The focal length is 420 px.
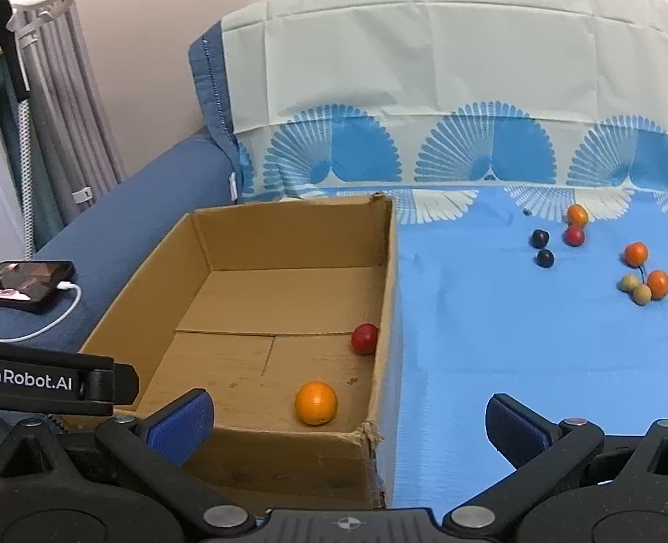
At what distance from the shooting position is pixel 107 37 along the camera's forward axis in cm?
89.2

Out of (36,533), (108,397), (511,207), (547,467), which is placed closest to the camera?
(36,533)

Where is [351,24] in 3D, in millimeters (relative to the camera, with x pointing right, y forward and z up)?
(28, 674, 452)

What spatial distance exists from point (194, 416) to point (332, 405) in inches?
9.87

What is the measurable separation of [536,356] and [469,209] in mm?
332

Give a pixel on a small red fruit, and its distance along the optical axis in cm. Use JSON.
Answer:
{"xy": [364, 338], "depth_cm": 42.3}

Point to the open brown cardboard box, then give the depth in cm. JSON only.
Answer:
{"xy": [265, 314], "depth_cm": 51.0}

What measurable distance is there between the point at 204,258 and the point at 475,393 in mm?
407

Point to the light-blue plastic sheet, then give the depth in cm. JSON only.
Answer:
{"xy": [551, 370], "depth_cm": 39.5}

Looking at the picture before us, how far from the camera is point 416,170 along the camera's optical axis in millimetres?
760

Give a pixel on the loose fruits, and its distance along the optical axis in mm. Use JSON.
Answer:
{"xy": [575, 236], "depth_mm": 556}

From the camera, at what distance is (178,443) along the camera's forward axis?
0.335 feet

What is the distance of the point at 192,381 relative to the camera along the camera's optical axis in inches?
16.99

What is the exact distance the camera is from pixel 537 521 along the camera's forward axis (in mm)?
50

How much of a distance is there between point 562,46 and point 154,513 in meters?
0.845

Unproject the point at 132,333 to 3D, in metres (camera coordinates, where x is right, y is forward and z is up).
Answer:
(-0.221, 0.420, -0.064)

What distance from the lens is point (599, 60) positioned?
0.599 m

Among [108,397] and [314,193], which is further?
[314,193]

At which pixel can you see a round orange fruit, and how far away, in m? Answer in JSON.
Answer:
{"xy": [317, 402], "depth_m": 0.347}

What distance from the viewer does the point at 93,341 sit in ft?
1.172

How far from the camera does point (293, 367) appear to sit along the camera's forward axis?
43.1 centimetres

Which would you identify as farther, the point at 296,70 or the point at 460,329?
the point at 296,70
